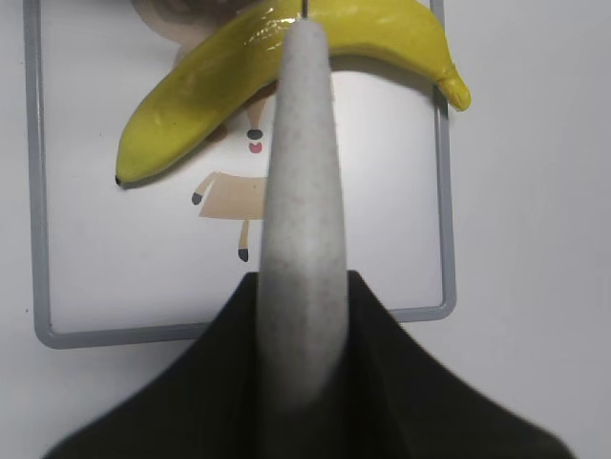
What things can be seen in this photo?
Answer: There is a banana, a white tray or board with a grey rim and a cartoon animal print, a pale speckled handle, and dark gripper parts.
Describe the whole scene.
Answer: A long pale speckled handle runs up the middle of the view, with dark gripper parts on both sides of its lower end. Behind it, a yellow banana lies across a white board or tray with a grey rim and a cartoon animal printed on it. The surface around it is plain and pale.
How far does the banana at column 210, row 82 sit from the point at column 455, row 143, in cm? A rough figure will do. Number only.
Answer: 14
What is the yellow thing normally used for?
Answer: It is normally eaten as a fruit.
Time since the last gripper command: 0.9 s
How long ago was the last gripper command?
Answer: The last gripper command was 0.9 s ago.
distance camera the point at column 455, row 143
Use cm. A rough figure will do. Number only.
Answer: 27
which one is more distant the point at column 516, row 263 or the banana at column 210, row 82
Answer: point at column 516, row 263
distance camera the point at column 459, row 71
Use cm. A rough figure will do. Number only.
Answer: 27
